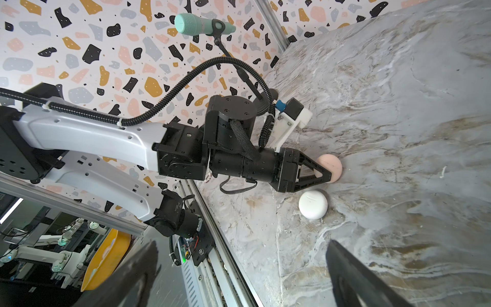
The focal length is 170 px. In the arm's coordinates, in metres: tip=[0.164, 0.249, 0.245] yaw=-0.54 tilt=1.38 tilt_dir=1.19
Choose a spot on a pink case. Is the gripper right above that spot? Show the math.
Pink case: at (330, 164)
Spot straight below the gripper: below the image
Error right in the image ~ 0.053 m
Error up in the image ~ 0.178 m
Image right, in the arm's axes = (cos(yaw), sin(yaw)) = (cos(-0.54), sin(-0.54)) = (0.858, -0.514)
Image up, in the arm's axes = (-sin(yaw), cos(yaw)) = (0.514, 0.858)
Move = error right * image right + error up * image up = 0.053 * (0.858, -0.514) + 0.178 * (0.514, 0.858) = (0.137, 0.125) m
New position = tip + move = (0.164, 0.249) + (0.137, 0.125) = (0.301, 0.374) m
Length of the move = sqrt(0.137**2 + 0.125**2) = 0.185 m
Lined up (within 0.02 m)? 0.185 >= 0.02, so no
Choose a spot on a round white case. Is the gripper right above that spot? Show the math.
Round white case: at (312, 204)
Spot straight below the gripper: below the image
Error right in the image ~ -0.003 m
Error up in the image ~ 0.133 m
Image right, in the arm's axes = (cos(yaw), sin(yaw)) = (cos(-0.54), sin(-0.54)) = (0.858, -0.514)
Image up, in the arm's axes = (-sin(yaw), cos(yaw)) = (0.514, 0.858)
Move = error right * image right + error up * image up = -0.003 * (0.858, -0.514) + 0.133 * (0.514, 0.858) = (0.066, 0.116) m
New position = tip + move = (0.164, 0.249) + (0.066, 0.116) = (0.230, 0.365) m
Length of the move = sqrt(0.066**2 + 0.116**2) = 0.133 m
Lined up (within 0.02 m)? 0.133 >= 0.02, so no
